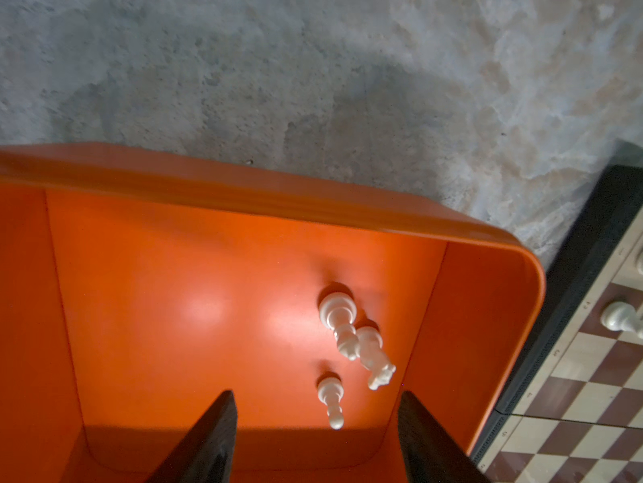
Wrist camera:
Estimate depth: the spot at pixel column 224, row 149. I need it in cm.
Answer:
Estimated at 11.7 cm.
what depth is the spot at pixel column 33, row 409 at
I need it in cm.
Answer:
That's 11.2 cm.
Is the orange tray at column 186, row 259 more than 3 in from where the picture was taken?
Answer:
Yep.
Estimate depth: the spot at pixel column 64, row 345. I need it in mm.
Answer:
It's roughly 128 mm from the lens.
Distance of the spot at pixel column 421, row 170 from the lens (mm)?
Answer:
Approximately 132 mm.
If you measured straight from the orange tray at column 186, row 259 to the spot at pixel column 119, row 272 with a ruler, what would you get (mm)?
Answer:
That's roughly 31 mm.
